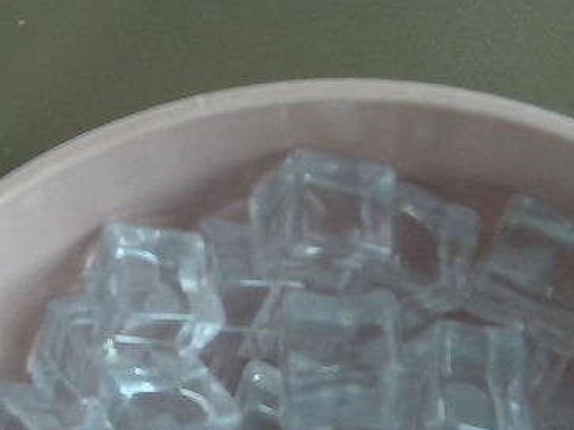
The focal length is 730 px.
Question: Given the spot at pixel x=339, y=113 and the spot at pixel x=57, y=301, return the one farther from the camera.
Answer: the spot at pixel x=57, y=301

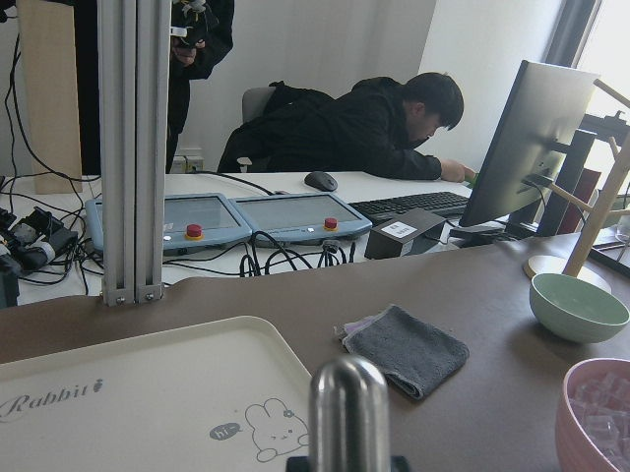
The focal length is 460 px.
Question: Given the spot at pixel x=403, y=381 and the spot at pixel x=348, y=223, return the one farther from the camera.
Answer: the spot at pixel x=348, y=223

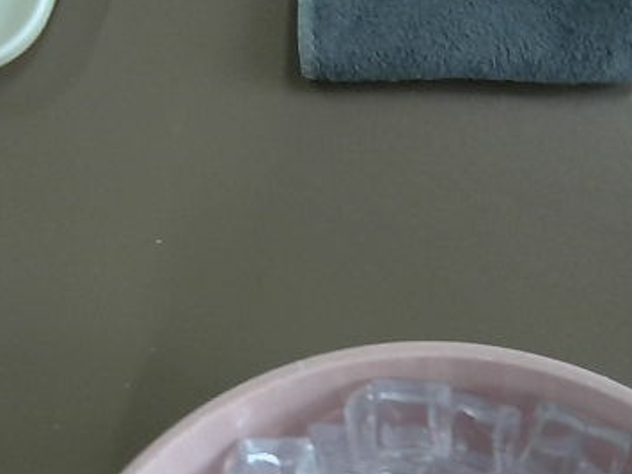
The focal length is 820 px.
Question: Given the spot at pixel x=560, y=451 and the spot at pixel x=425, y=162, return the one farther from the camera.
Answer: the spot at pixel x=425, y=162

